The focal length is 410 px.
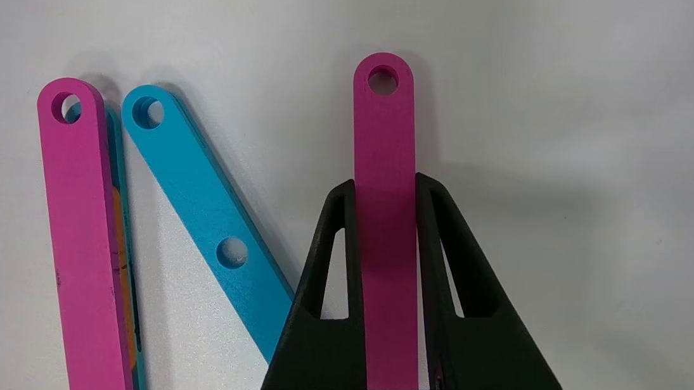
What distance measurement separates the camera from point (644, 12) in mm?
122

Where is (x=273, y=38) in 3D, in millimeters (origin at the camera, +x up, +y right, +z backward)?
(49, -23, -132)

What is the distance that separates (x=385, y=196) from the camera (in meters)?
0.121

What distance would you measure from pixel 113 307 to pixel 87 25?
0.092m

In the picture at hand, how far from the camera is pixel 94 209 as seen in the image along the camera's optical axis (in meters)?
0.128

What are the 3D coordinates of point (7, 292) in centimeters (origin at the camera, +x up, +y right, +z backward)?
(-3.4, -11.9, -14.4)

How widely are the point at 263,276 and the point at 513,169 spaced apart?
0.084m

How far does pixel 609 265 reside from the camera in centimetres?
12.6

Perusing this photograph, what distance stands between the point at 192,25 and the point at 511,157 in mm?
109

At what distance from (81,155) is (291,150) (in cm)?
6.4

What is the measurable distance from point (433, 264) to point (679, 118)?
3.68 inches

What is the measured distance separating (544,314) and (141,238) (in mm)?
134

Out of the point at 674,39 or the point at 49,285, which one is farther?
the point at 49,285

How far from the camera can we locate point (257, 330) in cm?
13.0

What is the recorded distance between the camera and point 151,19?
135mm

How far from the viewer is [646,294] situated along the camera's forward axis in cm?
12.5

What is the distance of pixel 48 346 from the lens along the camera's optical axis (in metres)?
0.143

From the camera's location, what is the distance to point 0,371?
5.73 inches

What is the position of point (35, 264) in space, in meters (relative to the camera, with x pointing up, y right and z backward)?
(-0.024, -0.108, -0.142)
